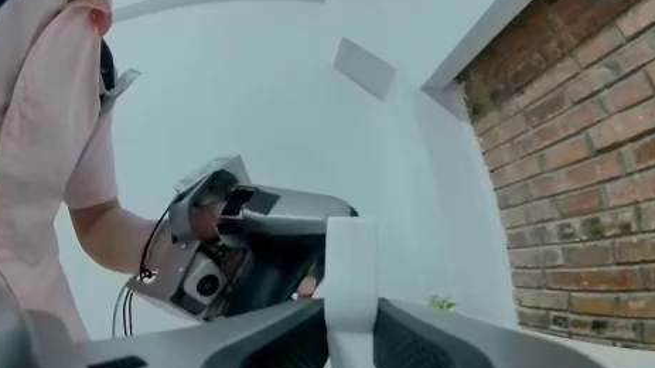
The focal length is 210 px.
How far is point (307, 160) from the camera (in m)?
0.634
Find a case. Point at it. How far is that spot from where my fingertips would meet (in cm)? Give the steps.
Where the fingertips would meet: at (334, 297), depth ≈ 10.7 cm
Case: at (352, 272), depth ≈ 9.9 cm
Forward = object depth - fingertip depth = 9.9 - 10.7 = -0.8 cm
Right of the fingertips ≈ 0.9 cm
Down from the fingertips ≈ -1.7 cm
Straight-line distance = √(forward² + right² + down²) = √((-0.8)² + 0.9² + (-1.7)²) = 2.1 cm
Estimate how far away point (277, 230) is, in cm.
13.7
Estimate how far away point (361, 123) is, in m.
0.709
